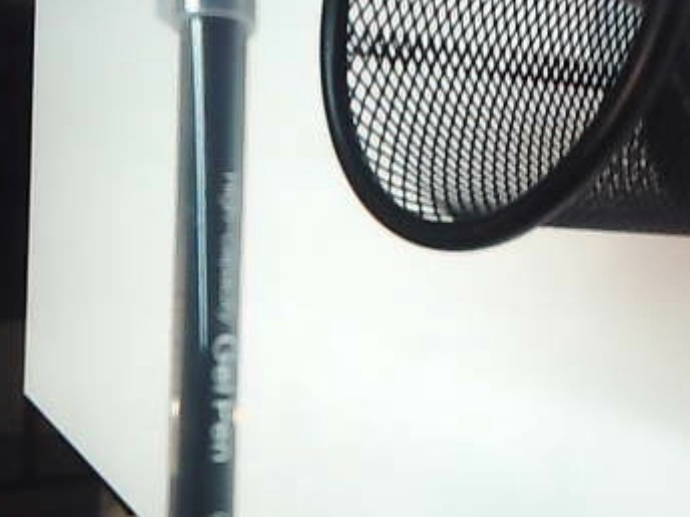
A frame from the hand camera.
<question>What's the camera depth reading for the spot at pixel x=271, y=107? [cm] A rough figure will do.</question>
<answer>43 cm</answer>
<question>Give me the depth of the spot at pixel x=570, y=445. [cm] A rough figure will do.</question>
<answer>27 cm</answer>
<question>Please compare the spot at pixel x=267, y=61 and the spot at pixel x=402, y=5 and say which is nearer to the camera.</question>
<answer>the spot at pixel x=402, y=5</answer>
<question>How far is the spot at pixel x=402, y=5 from the spot at pixel x=87, y=219? [cm] A rough figure will do.</question>
<answer>50 cm</answer>
<question>How far is the spot at pixel x=267, y=61 from the spot at pixel x=570, y=445? [cm] A rough figure will do.</question>
<answer>24 cm</answer>
<question>the depth at the spot at pixel x=325, y=351? [cm] A rough figure will do.</question>
<answer>38 cm</answer>
<question>How far into the scene is the spot at pixel x=321, y=321, counting from the camera? [cm] A rough figure will do.</question>
<answer>39 cm</answer>
<question>Say the depth of the spot at pixel x=87, y=219. [cm] A rough figure will do.</question>
<answer>66 cm</answer>
